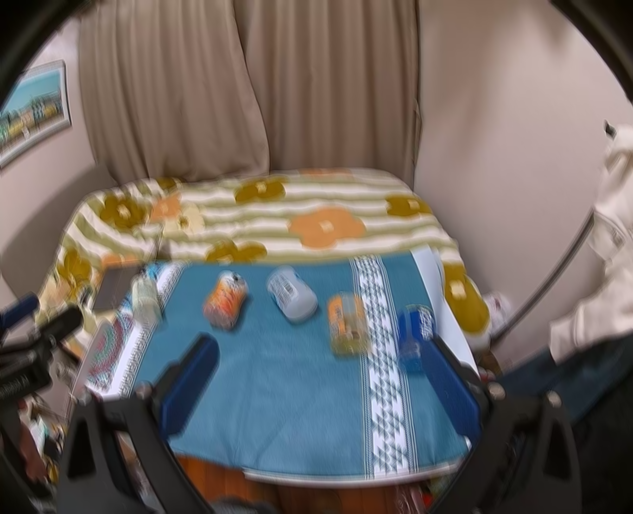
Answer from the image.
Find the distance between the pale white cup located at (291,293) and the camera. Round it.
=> Roughly 15in
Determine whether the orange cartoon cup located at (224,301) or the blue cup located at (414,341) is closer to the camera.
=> The blue cup
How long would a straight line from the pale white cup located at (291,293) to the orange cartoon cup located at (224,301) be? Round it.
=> Roughly 4in
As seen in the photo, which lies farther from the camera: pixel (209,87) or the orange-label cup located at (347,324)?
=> Pixel (209,87)
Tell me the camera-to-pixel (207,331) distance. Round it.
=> Roughly 16in
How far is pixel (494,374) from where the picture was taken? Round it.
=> Roughly 26in
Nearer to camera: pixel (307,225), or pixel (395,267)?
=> Pixel (395,267)
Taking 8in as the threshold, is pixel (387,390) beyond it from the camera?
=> Yes
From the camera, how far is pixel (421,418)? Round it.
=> Roughly 11in
